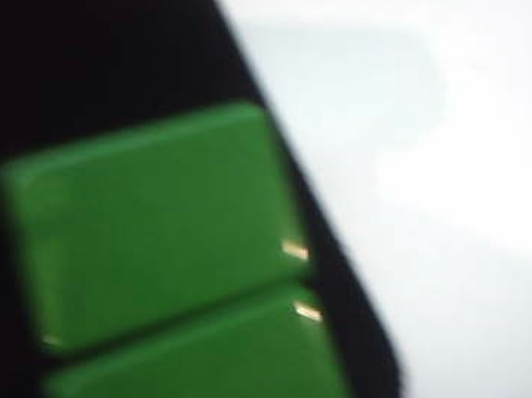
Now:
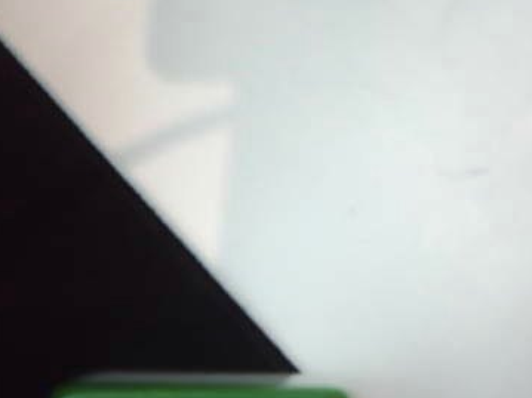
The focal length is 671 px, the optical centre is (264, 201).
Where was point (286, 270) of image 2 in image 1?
[306, 93]
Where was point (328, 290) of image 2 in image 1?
[335, 119]
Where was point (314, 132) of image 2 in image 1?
out of view
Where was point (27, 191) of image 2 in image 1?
out of view
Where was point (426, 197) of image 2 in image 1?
[426, 73]
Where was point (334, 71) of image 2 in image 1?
out of view
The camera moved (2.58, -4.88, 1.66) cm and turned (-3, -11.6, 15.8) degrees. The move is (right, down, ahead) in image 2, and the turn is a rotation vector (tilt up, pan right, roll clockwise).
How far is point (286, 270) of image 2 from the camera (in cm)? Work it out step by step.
Same point in image 1: (306, 93)
Lens distortion: small
Without the rotation = (306, 93) rotated by (3, 11.6, -15.8) degrees = (408, 26)
Disparity in y = 26 - 270 = -244 px
Pixels from centre = 26 - 201 = -175 px
Depth = (focal length * move down - pixels from centre * move ahead) / disparity = (671 * (-4.88) - (-175) * 1.66) / (-244) = (-3274.48 - (-290.5)) / (-244) = -2983.98 / (-244) = 12.2 cm
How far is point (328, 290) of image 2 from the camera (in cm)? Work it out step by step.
Same point in image 1: (335, 119)
Lens distortion: small
Without the rotation = (335, 119) rotated by (3, 11.6, -15.8) degrees = (445, 43)
Disparity in y = 43 - 290 = -247 px
Pixels from centre = 43 - 201 = -158 px
Depth = (focal length * move down - pixels from centre * move ahead) / disparity = (671 * (-4.88) - (-158) * 1.66) / (-247) = (-3274.48 - (-262.28)) / (-247) = -3012.2 / (-247) = 12.2 cm
